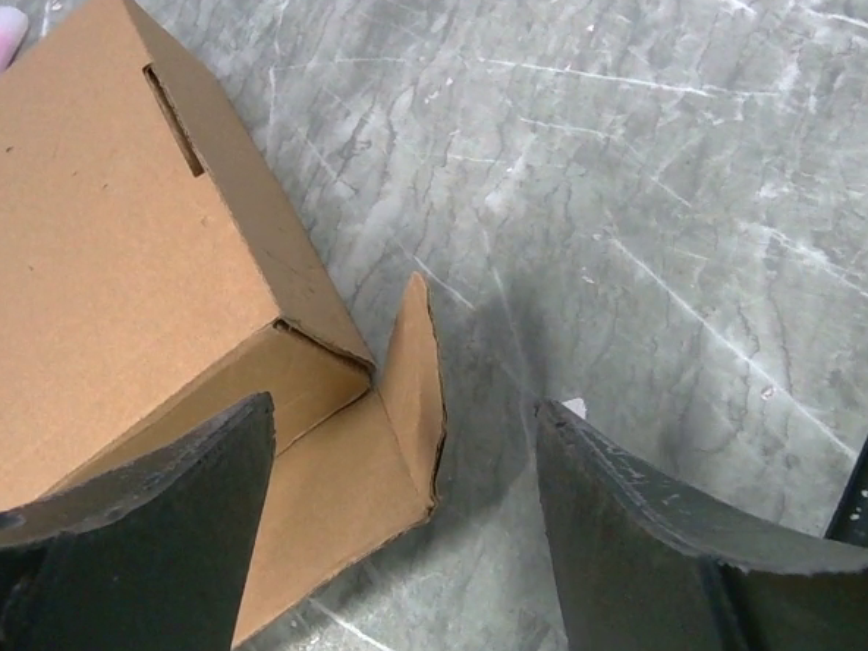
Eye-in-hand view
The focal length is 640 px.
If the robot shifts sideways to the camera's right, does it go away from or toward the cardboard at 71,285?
Away from.
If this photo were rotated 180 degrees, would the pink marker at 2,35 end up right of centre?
Yes.
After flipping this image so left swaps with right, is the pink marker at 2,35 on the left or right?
Right.
